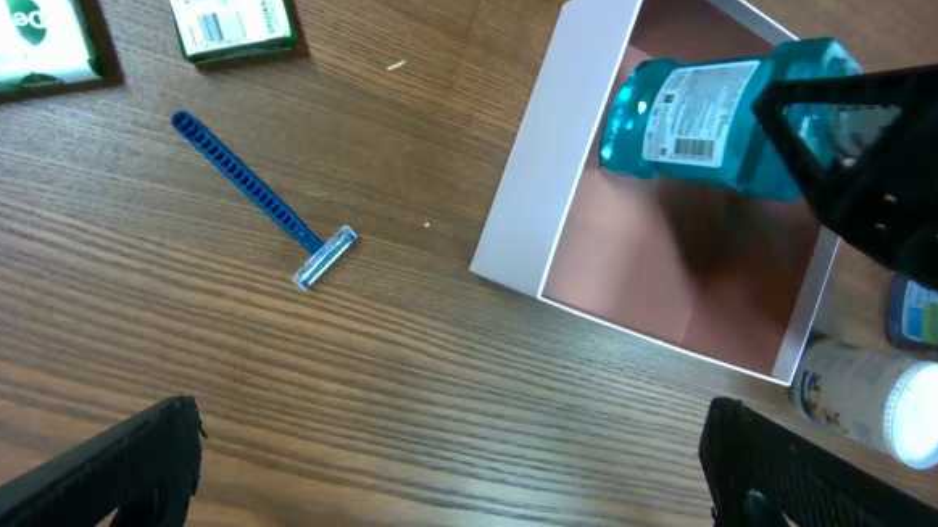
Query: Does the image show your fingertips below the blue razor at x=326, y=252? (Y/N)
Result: Y
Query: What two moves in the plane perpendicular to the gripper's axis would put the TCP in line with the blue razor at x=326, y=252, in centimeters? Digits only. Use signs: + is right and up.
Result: -7.2, -6.6
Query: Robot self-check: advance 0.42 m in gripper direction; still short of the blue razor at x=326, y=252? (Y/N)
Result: N
